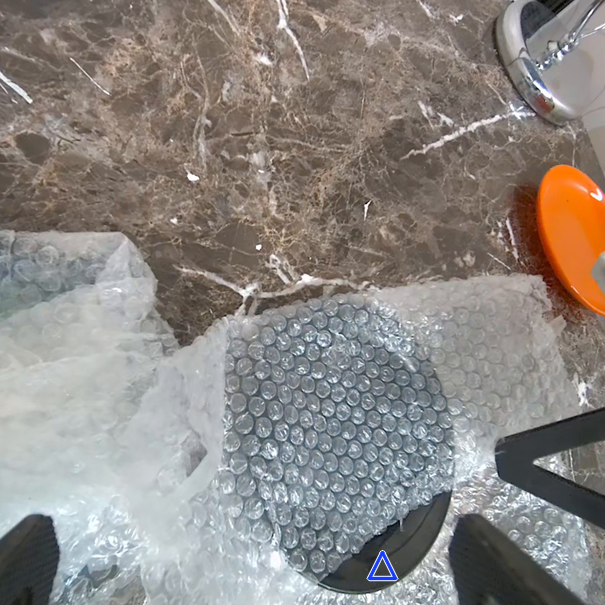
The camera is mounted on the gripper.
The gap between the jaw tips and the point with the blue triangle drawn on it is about 6.2in.
